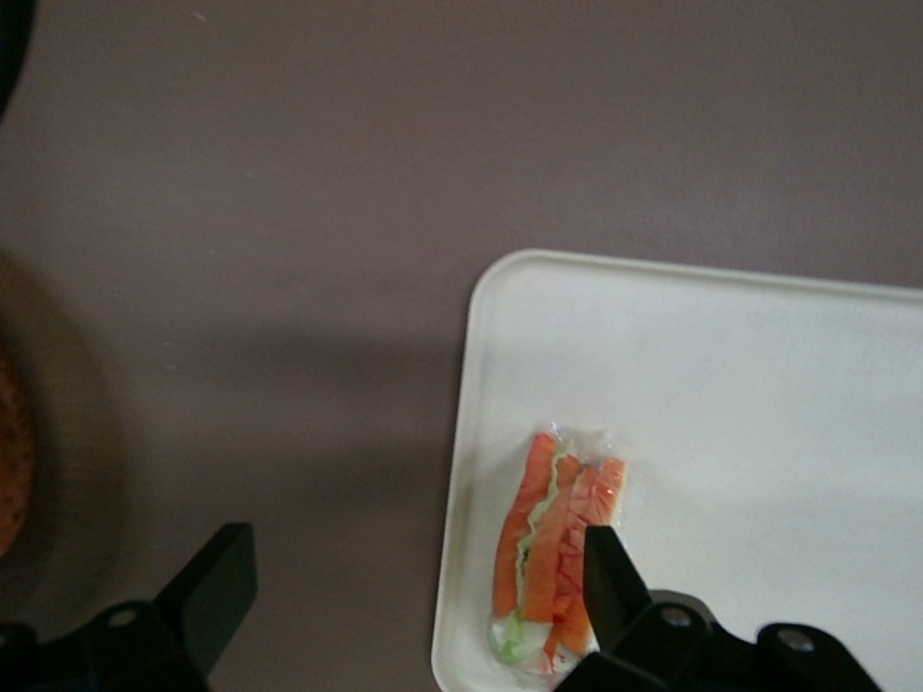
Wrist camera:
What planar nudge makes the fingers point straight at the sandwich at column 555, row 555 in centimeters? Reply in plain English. The move is 5.4cm right and 5.3cm down.
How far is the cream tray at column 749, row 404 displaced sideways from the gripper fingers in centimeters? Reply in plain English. From here, 16.4cm right.
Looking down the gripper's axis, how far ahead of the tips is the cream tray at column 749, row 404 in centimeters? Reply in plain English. Roughly 13.5cm ahead of the tips.
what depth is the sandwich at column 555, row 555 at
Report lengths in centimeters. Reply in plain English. 25.2cm, roughly.
